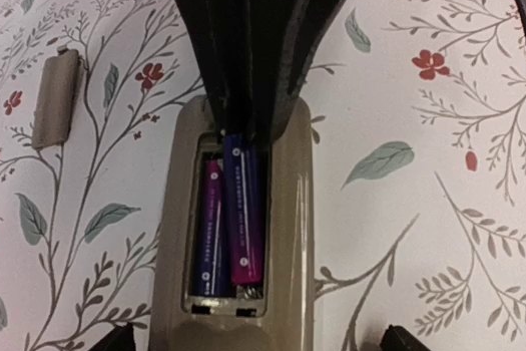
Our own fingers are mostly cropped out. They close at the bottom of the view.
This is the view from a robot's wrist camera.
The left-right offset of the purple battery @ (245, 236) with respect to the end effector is 4 millimetres to the left.
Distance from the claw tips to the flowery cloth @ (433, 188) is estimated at 82 millimetres.
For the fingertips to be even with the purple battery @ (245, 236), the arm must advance 14 millimetres.
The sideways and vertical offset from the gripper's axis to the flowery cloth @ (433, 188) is 64 millimetres to the right and 33 millimetres up.
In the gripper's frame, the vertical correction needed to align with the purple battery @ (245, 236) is 32 millimetres up.
